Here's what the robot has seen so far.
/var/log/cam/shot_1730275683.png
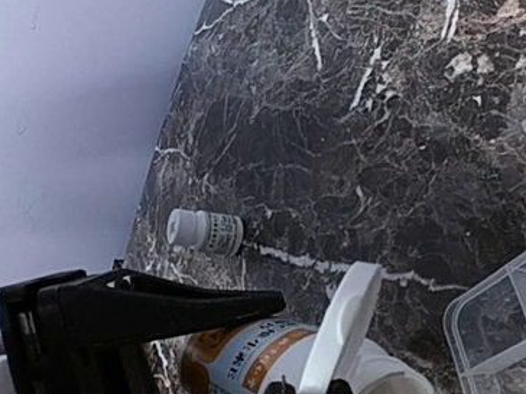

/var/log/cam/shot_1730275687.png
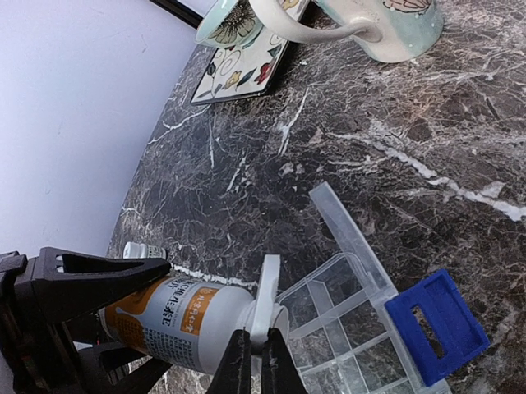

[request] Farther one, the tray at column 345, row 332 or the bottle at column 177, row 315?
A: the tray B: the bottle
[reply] A
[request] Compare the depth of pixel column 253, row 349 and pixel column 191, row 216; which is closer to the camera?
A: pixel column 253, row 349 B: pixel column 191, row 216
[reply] A
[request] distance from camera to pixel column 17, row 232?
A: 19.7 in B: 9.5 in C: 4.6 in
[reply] A
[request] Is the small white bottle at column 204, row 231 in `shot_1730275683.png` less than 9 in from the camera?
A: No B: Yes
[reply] A
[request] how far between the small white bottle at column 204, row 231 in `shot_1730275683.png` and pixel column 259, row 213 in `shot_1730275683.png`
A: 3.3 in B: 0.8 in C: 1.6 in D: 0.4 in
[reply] C
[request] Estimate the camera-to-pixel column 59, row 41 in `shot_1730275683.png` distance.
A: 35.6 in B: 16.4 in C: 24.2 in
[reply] C
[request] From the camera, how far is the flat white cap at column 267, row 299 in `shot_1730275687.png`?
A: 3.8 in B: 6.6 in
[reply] A
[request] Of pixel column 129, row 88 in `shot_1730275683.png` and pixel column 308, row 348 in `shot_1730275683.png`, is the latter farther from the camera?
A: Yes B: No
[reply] B
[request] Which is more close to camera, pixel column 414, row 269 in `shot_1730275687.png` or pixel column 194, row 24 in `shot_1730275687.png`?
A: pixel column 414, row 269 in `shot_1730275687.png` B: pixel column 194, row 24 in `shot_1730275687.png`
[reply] A
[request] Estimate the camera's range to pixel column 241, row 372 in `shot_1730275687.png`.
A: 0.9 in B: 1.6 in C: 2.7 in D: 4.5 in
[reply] C
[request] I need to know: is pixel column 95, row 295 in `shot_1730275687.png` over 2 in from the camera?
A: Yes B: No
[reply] A
